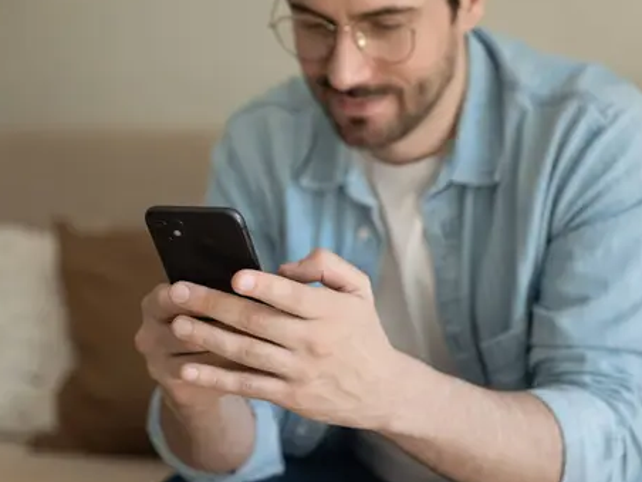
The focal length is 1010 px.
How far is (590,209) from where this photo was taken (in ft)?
3.35

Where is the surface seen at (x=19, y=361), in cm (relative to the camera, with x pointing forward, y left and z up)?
(162, 48, -19)

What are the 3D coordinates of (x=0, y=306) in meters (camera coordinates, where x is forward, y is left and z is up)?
(1.64, 0.52, -0.11)

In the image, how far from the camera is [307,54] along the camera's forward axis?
110cm

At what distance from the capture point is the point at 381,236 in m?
1.14

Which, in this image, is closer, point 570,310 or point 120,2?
point 570,310

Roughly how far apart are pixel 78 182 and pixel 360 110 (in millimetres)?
842

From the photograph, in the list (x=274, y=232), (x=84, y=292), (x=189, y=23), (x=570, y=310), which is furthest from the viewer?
(x=189, y=23)

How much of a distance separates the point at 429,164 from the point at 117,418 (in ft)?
2.27

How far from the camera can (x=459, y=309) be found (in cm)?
110

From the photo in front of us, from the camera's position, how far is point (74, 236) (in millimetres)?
1656

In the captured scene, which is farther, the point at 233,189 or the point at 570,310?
the point at 233,189

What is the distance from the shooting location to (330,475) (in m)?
1.16

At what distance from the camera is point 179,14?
6.26ft

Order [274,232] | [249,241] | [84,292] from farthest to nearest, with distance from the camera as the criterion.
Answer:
[84,292] > [274,232] > [249,241]

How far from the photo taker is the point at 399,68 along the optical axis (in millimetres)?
1067

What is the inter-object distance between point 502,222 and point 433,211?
0.25 ft

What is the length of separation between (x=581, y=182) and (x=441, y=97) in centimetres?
19

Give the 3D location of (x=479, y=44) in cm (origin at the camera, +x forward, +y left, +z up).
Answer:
(119, -19, 23)

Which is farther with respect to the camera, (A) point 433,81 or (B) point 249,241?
(A) point 433,81

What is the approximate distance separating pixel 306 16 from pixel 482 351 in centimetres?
41

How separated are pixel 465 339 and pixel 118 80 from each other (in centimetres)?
114

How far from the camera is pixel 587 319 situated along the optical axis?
993 millimetres
